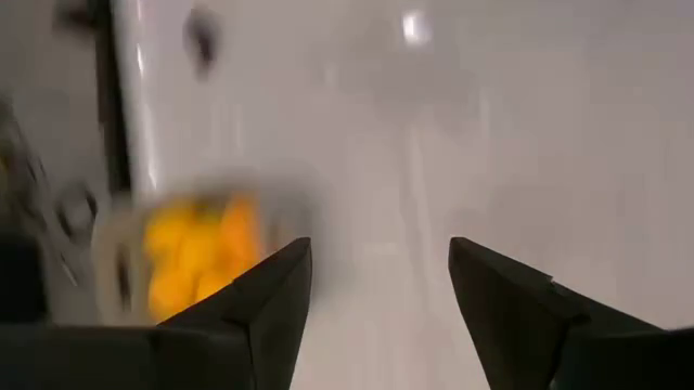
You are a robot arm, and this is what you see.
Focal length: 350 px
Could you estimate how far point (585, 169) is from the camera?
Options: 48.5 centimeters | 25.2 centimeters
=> 25.2 centimeters
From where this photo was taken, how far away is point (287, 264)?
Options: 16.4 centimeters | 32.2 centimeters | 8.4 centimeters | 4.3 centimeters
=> 8.4 centimeters
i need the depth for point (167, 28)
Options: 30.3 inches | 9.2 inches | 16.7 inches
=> 16.7 inches
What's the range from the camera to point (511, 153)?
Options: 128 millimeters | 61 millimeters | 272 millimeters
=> 272 millimeters
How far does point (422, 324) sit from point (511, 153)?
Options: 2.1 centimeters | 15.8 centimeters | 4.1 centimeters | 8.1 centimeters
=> 15.8 centimeters
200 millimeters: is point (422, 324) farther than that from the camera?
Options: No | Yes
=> Yes
